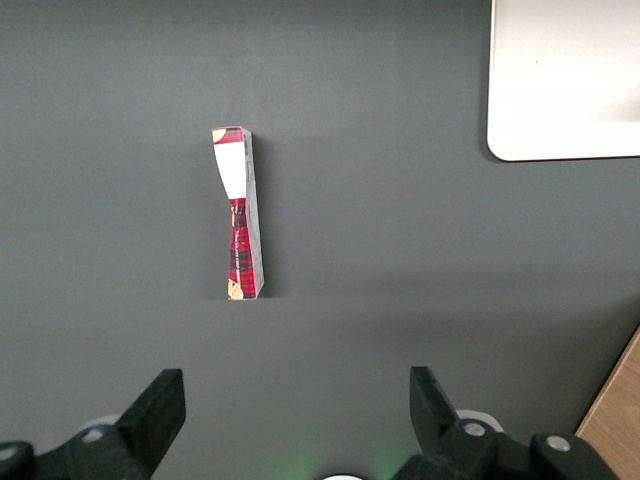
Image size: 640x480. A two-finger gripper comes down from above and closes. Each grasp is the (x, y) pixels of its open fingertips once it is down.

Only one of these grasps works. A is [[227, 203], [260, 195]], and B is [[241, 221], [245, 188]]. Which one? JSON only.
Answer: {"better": "A", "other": "too_narrow"}

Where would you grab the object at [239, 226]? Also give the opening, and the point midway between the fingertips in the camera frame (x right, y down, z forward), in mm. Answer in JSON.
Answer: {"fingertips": [[226, 204], [263, 224]], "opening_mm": 59, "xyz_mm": [-110, -44, 548]}

